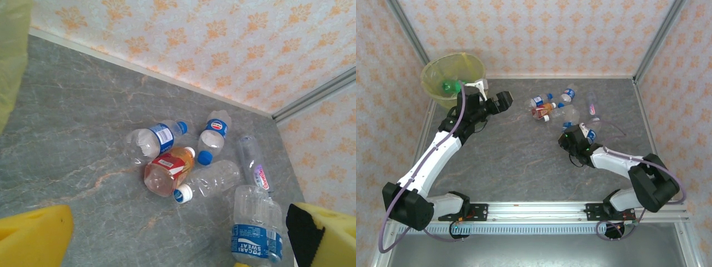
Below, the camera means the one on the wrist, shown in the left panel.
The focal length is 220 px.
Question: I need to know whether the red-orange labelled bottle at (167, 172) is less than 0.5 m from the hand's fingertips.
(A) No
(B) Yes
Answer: (B)

